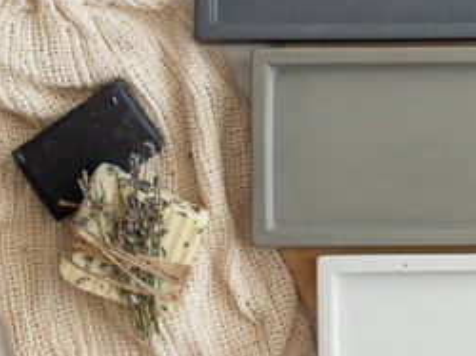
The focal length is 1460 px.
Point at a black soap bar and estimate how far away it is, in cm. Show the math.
Pixel: (86, 145)
Endpoints: (31, 183), (139, 107)
Span in the image = √((139 - 31)² + (183 - 107)²) = 132 px
True span ≈ 8.1 cm
Distance = focal length × true span / span in the image = 1460 × 8.1 / 132 = 89.6 cm
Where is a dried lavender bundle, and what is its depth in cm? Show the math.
Pixel: (134, 242)
Endpoints: (119, 168), (149, 337)
Span in the image = √((149 - 119)² + (337 - 168)²) = 172 px
True span ≈ 10.3 cm
Distance = focal length × true span / span in the image = 1460 × 10.3 / 172 = 87.4 cm
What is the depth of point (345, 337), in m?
0.904
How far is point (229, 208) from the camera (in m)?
0.919
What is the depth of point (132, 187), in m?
0.875
